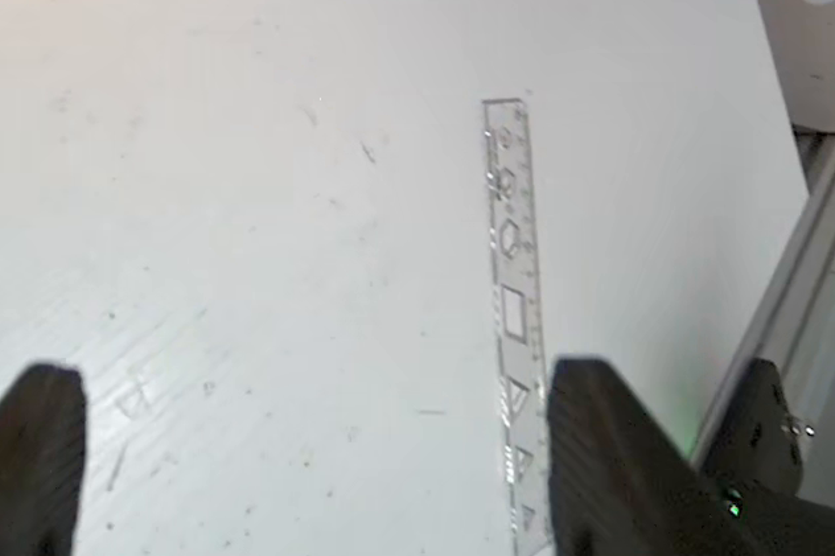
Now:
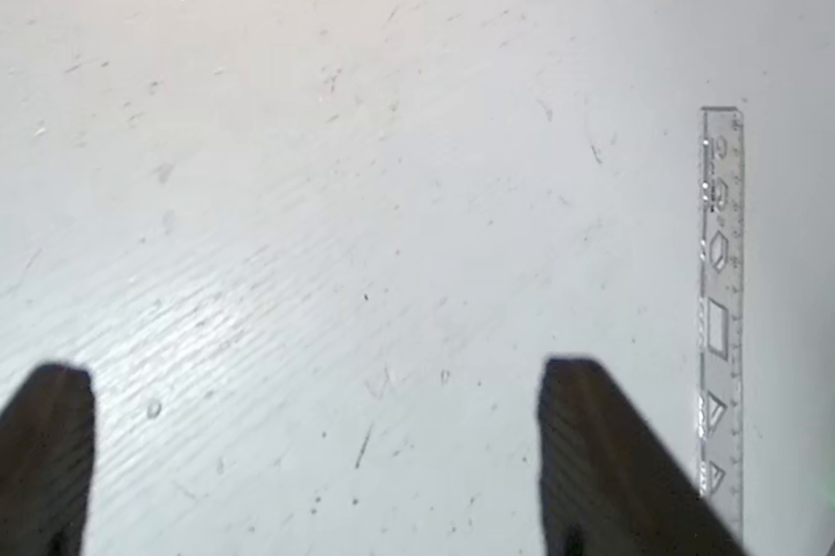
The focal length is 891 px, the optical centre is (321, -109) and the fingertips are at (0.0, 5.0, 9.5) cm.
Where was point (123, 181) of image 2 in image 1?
out of view
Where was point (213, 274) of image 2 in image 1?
out of view
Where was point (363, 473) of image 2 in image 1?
[117, 496]
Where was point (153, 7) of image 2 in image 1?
out of view
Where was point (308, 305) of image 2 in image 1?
[43, 330]
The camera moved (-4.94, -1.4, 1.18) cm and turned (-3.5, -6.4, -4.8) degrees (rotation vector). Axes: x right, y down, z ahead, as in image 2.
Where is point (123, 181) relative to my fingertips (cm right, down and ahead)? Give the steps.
Match in image 1: out of view, so can't triangulate
Depth: about 19.7 cm
Right of the camera: about -4.4 cm
Down from the camera: about 6.0 cm
Offset = (right, down, depth) - fingertips = (-4.4, 6.0, 19.7) - (0.0, 5.0, 9.5) = (-4.4, 1.0, 10.2) cm
Is that point where the fingertips would close? no
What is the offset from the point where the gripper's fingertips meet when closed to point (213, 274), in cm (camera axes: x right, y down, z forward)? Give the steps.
Match in image 1: out of view, so can't triangulate
Depth: about 21.0 cm
Right of the camera: about -2.5 cm
Down from the camera: about 8.5 cm
Offset = (right, down, depth) - fingertips = (-2.5, 8.5, 21.0) - (0.0, 5.0, 9.5) = (-2.5, 3.5, 11.5) cm
Is that point where the fingertips would close? no
